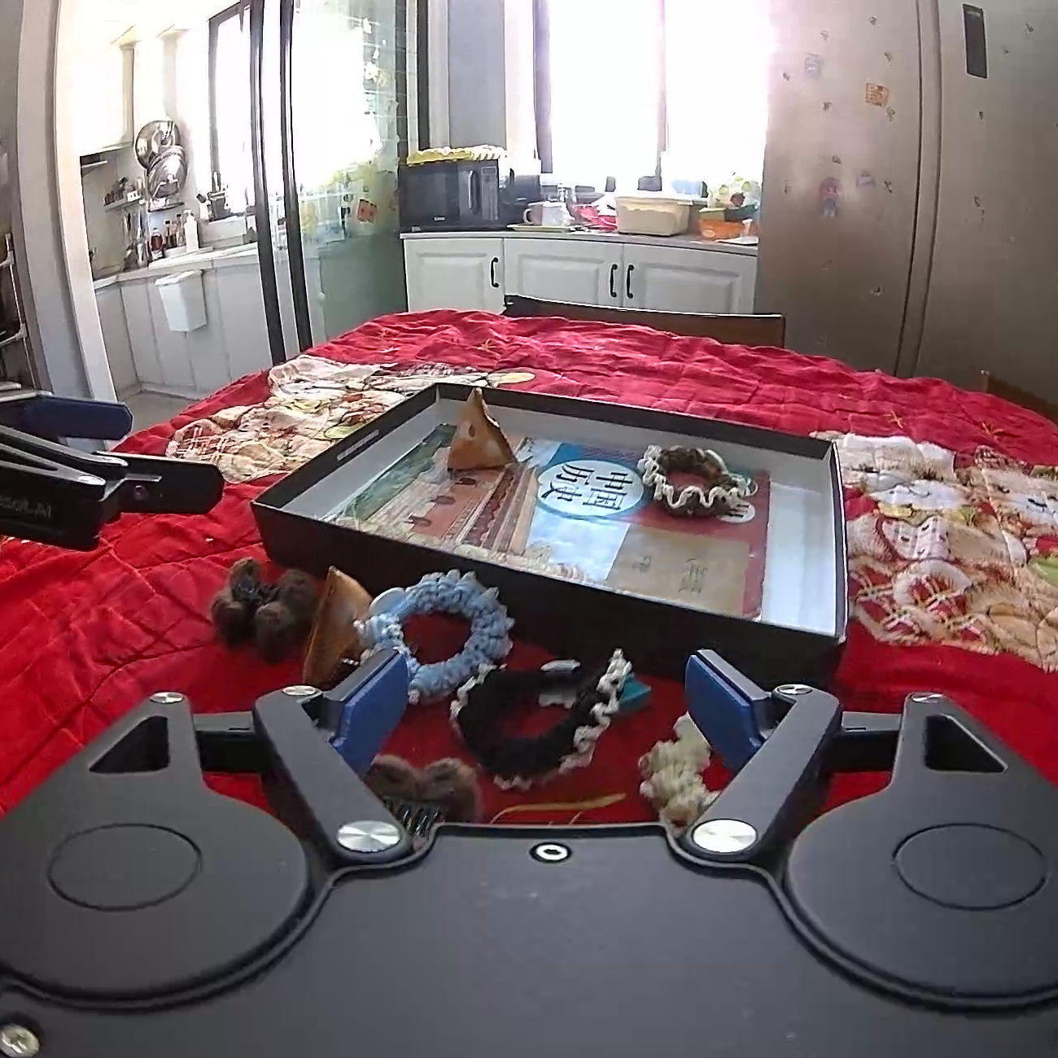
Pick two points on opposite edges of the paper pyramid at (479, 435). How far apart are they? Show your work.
True size ≈ 5.8 cm
Endpoints: (476, 387), (482, 470)
Size in the image = √((482 - 476)² + (470 - 387)²) = 83 px
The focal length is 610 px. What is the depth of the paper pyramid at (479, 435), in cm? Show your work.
Depth = focal length × true size / size in the image = 610 × 5.8 / 83 = 42.6 cm
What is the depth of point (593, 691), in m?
0.210
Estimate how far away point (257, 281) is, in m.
2.287
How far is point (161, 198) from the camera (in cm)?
294.8
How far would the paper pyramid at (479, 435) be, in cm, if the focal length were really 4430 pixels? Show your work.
Depth = focal length × true size / size in the image = 4430 × 5.8 / 83 = 309.6 cm
